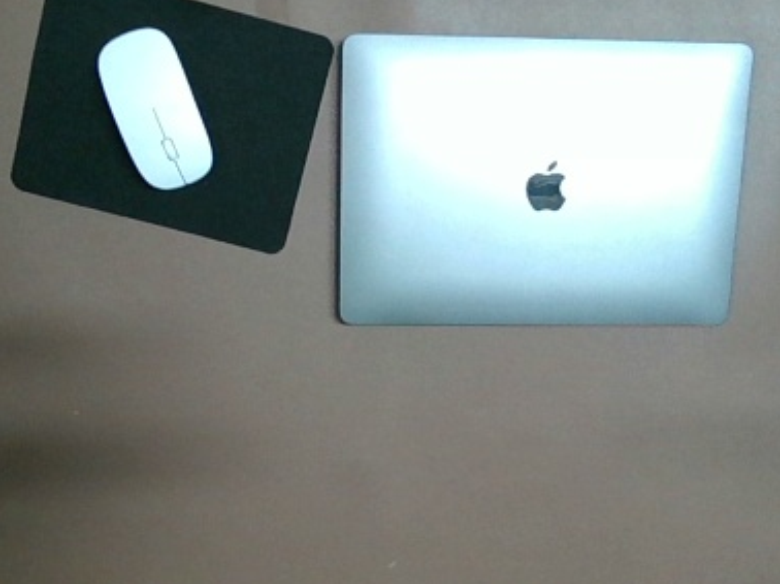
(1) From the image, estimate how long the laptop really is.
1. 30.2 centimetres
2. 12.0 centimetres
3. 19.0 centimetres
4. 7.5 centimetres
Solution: 1
